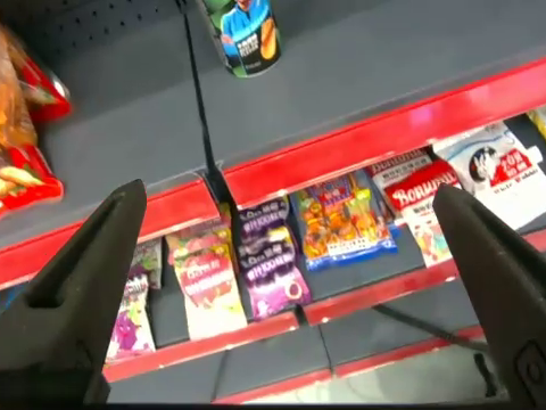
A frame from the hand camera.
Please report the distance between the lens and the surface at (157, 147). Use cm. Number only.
35.7

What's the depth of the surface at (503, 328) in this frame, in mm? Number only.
92

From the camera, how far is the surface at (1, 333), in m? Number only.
0.068

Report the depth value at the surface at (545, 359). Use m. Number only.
0.077

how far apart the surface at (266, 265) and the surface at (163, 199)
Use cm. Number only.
38.7

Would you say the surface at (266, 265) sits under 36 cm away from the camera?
No

